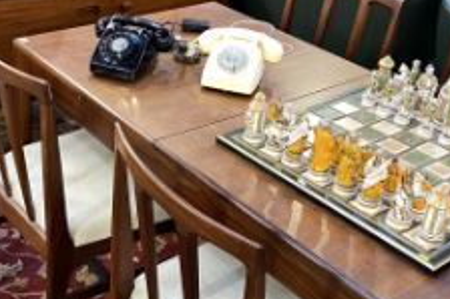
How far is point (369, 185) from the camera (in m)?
1.276
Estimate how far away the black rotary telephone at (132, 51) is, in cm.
182.2
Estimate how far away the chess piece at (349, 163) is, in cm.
131.6
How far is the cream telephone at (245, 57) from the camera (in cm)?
175.9
